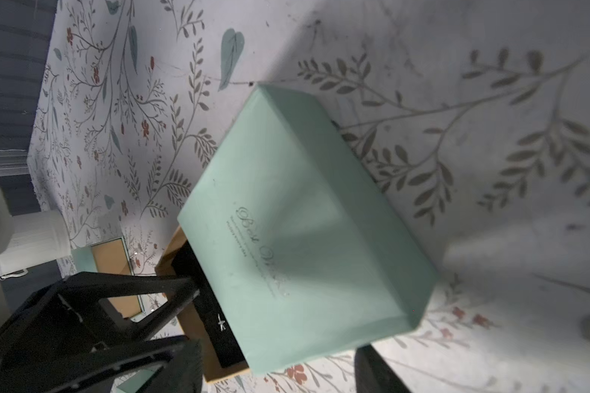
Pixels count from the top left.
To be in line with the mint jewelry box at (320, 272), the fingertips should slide 1.2 cm to the right.
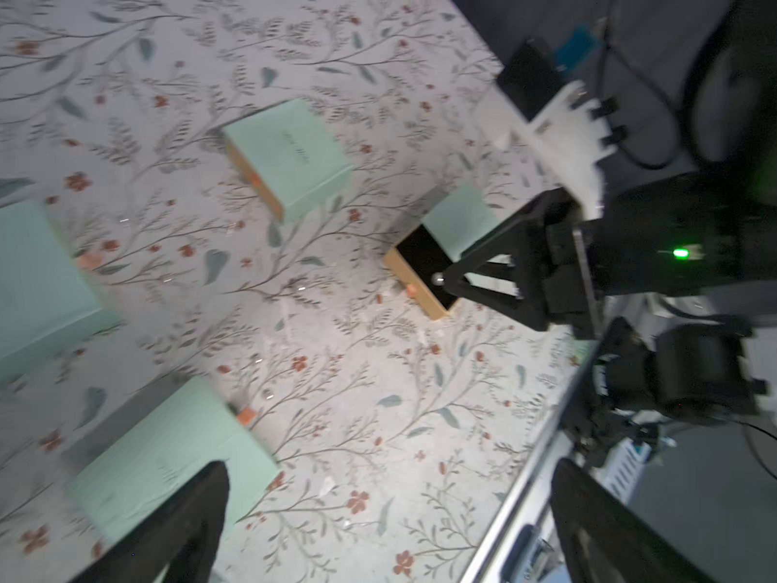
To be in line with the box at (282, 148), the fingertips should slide 10.1 cm to the left.
